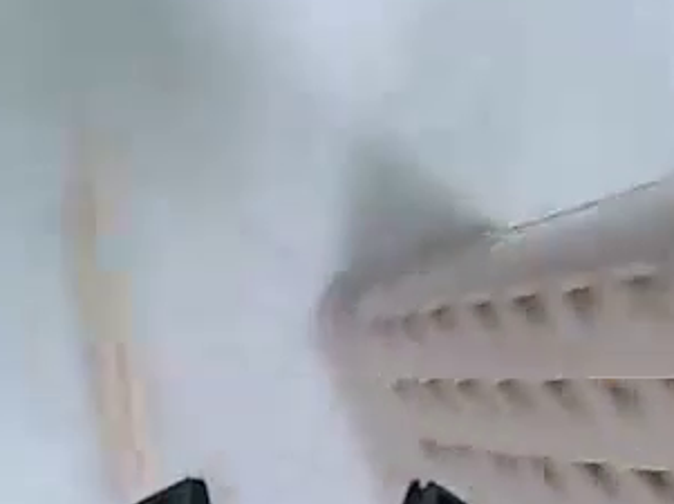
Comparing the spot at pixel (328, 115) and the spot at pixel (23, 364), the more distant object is the spot at pixel (328, 115).
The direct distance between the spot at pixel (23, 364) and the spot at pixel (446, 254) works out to 110 mm.
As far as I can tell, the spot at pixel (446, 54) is 293 mm from the camera.
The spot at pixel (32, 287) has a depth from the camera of 239 mm.
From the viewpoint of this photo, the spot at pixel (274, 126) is 269 mm away.
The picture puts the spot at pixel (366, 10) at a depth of 285 mm.
